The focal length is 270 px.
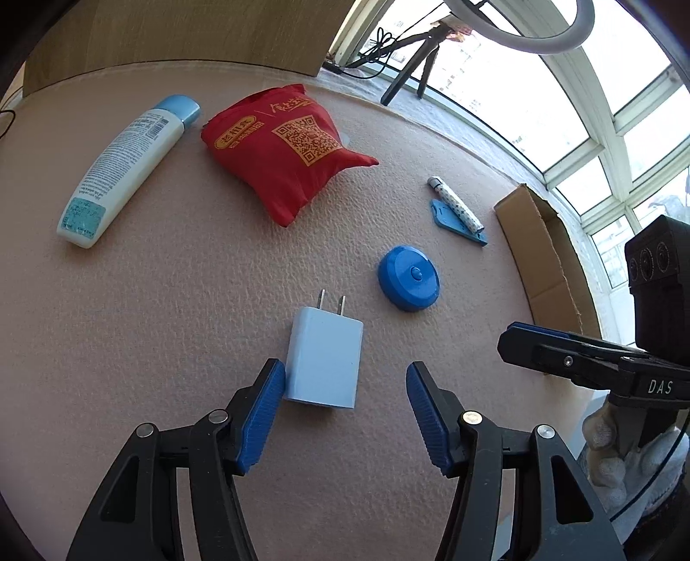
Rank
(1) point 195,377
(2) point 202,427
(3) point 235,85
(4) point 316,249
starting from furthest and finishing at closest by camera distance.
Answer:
(3) point 235,85
(4) point 316,249
(1) point 195,377
(2) point 202,427

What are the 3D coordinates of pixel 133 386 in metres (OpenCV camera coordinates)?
(-0.107, 0.046, 0.096)

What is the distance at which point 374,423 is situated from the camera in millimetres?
146

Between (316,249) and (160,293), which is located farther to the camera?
(316,249)

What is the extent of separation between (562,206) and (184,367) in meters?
1.355

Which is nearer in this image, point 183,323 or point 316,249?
point 183,323

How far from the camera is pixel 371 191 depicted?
22.4 cm

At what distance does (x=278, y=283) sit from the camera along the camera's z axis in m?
0.153

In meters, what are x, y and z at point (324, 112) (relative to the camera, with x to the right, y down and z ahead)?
(-0.017, -0.142, 0.171)

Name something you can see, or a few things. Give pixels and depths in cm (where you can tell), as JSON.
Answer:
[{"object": "tripod", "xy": [414, 64]}, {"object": "pink mat", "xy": [151, 323], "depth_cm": 11.1}, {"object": "blue cap", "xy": [409, 279], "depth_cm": 18.2}, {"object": "white plug charger", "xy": [323, 358], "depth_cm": 12.6}, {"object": "red pouch", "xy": [284, 146], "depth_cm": 14.2}]

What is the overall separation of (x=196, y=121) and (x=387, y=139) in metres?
0.215

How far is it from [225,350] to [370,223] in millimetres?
143

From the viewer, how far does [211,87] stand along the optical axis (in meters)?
0.196

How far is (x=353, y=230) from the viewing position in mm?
195

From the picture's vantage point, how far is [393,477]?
13.5 centimetres

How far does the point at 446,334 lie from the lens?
0.198 meters

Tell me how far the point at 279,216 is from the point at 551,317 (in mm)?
317

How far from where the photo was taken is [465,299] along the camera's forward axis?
8.89 inches
